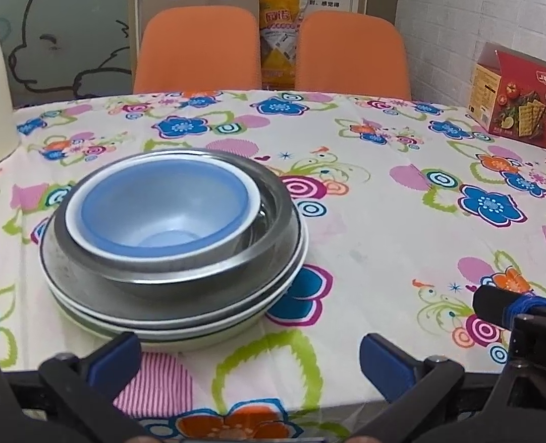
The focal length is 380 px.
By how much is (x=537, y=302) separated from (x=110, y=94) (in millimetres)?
1707

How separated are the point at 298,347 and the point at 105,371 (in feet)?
0.42

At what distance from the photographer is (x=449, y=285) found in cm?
25.8

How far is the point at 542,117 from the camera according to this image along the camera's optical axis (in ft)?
1.77

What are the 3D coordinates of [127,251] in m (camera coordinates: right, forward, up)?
(-0.070, 0.172, -0.014)

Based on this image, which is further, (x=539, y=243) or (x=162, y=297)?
(x=539, y=243)

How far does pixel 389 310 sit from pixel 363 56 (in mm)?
1002

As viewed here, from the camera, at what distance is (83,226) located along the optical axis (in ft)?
0.61

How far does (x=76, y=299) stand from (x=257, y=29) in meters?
0.97

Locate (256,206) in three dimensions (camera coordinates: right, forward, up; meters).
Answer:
(-0.009, 0.210, 0.008)

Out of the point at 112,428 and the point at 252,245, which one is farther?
the point at 252,245

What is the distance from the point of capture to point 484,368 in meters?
0.20

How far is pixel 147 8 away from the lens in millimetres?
1124

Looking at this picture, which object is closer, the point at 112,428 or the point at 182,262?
the point at 112,428

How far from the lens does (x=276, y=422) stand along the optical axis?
0.17 m

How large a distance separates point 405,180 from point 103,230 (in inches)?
12.21

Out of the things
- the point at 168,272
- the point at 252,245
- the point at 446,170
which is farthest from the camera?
the point at 446,170

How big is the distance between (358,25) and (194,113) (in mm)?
756

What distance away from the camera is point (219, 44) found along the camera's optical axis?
960 mm

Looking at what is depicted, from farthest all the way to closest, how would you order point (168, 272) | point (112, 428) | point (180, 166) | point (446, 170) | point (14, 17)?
point (14, 17), point (446, 170), point (180, 166), point (168, 272), point (112, 428)

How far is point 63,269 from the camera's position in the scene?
0.18 m

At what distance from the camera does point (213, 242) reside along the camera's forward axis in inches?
7.22

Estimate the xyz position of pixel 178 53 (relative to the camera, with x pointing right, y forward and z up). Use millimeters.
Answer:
(-260, 964, 479)
